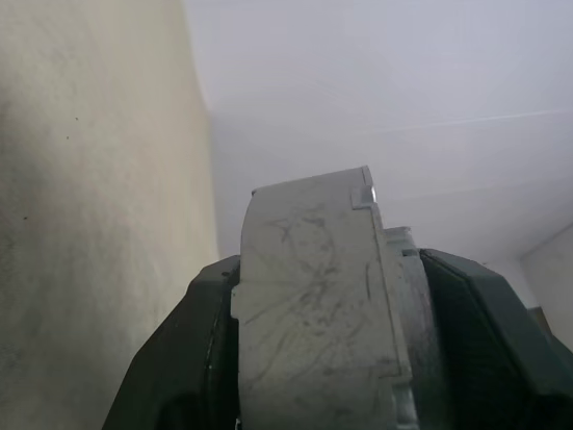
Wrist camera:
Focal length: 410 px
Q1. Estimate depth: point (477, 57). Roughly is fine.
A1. 0.82 metres

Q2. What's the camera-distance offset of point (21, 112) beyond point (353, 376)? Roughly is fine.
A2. 0.07 metres

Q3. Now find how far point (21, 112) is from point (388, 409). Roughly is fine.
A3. 0.14 metres

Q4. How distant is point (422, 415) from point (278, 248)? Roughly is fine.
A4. 0.04 metres

